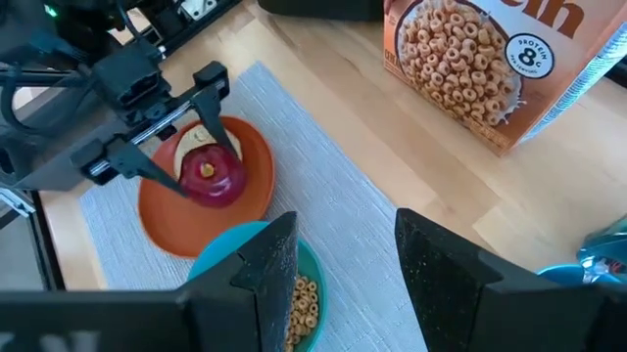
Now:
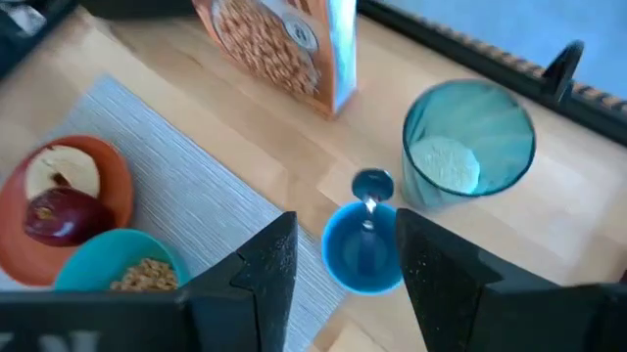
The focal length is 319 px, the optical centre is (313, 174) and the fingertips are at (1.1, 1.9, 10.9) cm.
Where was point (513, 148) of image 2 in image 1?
out of view
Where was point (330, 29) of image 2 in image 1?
[594, 58]
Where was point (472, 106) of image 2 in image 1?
out of view
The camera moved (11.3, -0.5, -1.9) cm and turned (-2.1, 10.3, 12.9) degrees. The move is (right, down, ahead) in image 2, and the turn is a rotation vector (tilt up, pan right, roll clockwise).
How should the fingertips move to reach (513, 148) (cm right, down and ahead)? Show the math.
Match in image 1: out of view, so can't triangulate
Depth by eye ≈ 24.4 cm
Right of the camera ≈ 15.5 cm
Down from the camera ≈ -2.0 cm
Offset = (right, down, depth) - fingertips = (15.5, -2.0, 24.4) - (1.1, 1.9, 10.9) = (14.4, -3.9, 13.5) cm
Between the fingers? no
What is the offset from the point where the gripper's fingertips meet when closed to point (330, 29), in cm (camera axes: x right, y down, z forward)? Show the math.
Match in image 1: (594, 58)
Lens distortion: small
Without the rotation = (594, 58) rotated by (2.1, -10.3, -12.9) degrees = (480, 11)
Parallax in x = 480 - 330 = 150 px
Pixels from centre = 480 - 313 = 167 px
Depth = (focal length × move right - pixels from centre × move ahead) / parallax = (319 × 11.3 - 167 × (-1.9)) / 150 = (3604.7 - (-317.3)) / 150 = 3922 / 150 = 26.1 cm
Right of the camera = (x - centre x) × depth / focal length = (330 - 313) × 26.1 / 319 = 1.4 cm
Down from the camera = (y - centre y) × depth / focal length = (29 - 174) × 26.1 / 319 = -11.9 cm
Offset = (right, down, depth) - fingertips = (1.4, -11.9, 26.1) - (1.1, 1.9, 10.9) = (0.3, -13.8, 15.2) cm
Between the fingers? no
